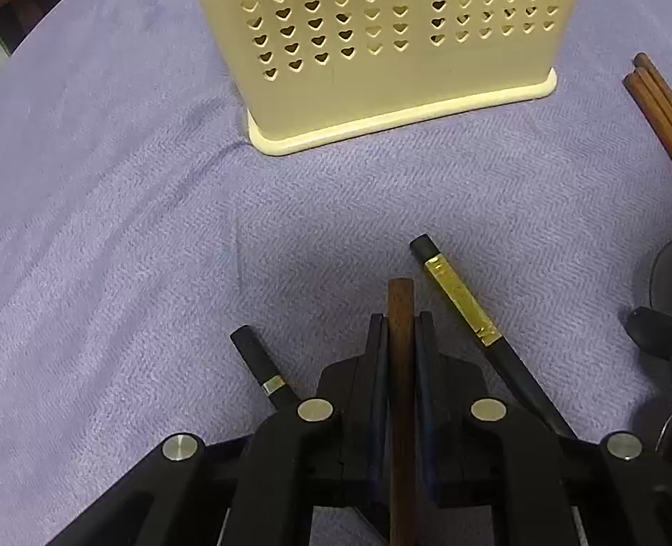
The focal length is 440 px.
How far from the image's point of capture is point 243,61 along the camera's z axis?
4.84 inches

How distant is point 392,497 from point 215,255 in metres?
0.095

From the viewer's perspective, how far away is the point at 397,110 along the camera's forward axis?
6.13 inches

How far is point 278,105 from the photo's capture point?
0.472 ft

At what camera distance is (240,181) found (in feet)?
0.522

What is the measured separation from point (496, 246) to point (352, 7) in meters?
0.087

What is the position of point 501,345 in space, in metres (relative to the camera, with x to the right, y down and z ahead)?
(0.046, 0.022, 0.118)

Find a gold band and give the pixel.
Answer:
(465,307)

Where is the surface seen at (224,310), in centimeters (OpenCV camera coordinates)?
(-3.6, 1.3, 14.0)

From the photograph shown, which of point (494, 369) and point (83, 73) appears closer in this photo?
point (494, 369)

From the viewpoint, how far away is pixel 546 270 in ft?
0.422

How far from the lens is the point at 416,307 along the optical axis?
0.132 metres

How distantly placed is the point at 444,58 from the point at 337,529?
0.154m

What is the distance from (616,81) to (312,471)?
0.646 feet

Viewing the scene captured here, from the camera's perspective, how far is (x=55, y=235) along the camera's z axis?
0.538 feet

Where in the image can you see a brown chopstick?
(401, 450)

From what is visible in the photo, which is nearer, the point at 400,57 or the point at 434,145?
the point at 400,57

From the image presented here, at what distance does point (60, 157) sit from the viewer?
18.4 cm

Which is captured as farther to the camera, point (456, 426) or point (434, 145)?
point (434, 145)
